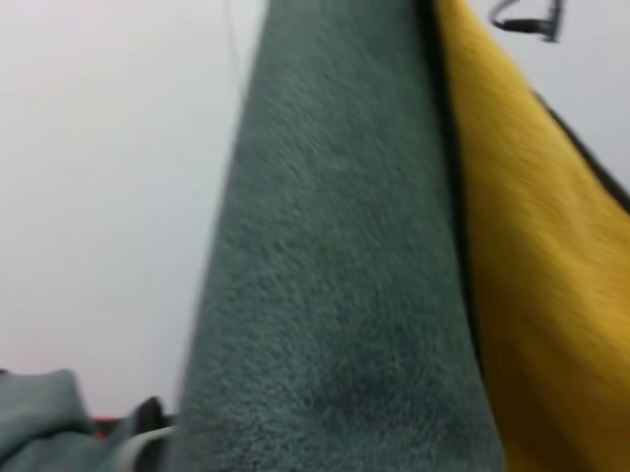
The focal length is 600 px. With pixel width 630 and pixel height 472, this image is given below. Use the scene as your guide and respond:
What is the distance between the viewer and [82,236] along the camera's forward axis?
1.539ft

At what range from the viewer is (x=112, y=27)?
53.5cm

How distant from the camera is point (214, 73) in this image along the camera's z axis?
61.4cm

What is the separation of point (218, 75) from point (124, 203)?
0.620ft

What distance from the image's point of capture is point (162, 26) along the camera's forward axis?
57.9 centimetres

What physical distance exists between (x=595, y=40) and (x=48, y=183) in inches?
27.58

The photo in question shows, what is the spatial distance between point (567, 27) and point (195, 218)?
58.6 cm

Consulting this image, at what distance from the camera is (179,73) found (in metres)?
0.58

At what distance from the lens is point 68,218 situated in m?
0.46

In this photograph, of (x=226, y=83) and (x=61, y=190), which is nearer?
(x=61, y=190)

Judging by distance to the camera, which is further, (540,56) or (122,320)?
(540,56)

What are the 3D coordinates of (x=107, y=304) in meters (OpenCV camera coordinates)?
(-0.158, 0.052, 0.474)

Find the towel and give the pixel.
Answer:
(344, 295)

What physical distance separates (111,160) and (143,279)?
4.05 inches

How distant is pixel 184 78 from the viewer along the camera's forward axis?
583 mm

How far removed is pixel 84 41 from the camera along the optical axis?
20.03 inches

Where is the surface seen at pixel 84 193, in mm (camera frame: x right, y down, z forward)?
(-178, -36, 478)
